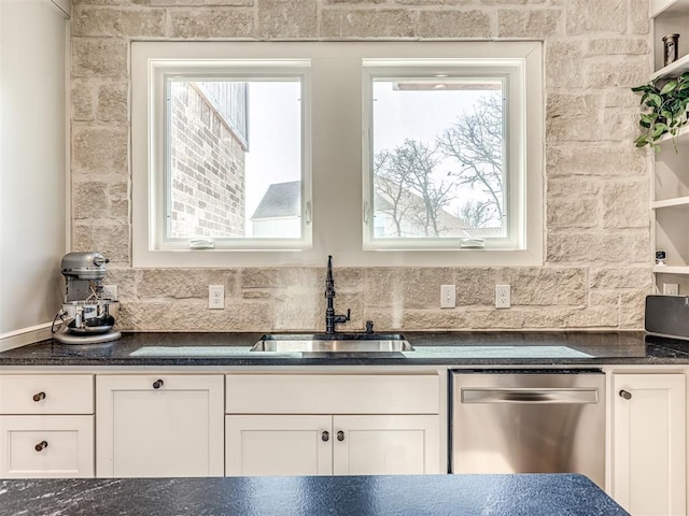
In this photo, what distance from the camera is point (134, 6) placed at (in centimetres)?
231

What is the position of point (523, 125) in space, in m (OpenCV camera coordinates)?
(0.96, -0.71, 2.38)

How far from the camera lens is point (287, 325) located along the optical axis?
233 cm

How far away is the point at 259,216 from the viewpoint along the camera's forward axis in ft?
8.05

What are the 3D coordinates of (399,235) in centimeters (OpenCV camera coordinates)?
(30, -12, 245)

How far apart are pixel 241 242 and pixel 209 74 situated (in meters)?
0.93

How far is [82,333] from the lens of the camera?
204 cm

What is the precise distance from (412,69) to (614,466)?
2.07m

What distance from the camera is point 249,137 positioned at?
2455 millimetres

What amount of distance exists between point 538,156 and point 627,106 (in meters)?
0.52

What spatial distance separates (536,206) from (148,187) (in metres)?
2.05

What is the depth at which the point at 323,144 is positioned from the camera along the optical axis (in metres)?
2.36

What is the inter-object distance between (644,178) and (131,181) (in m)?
2.68

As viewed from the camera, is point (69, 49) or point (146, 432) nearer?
point (146, 432)

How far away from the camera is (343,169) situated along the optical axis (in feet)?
7.74

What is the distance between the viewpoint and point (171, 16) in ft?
7.60

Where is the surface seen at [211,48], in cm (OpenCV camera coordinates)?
(-70, -110, 235)

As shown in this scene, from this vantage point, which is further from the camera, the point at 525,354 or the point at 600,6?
the point at 600,6

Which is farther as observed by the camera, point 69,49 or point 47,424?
point 69,49

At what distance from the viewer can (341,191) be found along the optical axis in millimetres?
2359

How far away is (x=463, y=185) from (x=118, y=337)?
75.7 inches
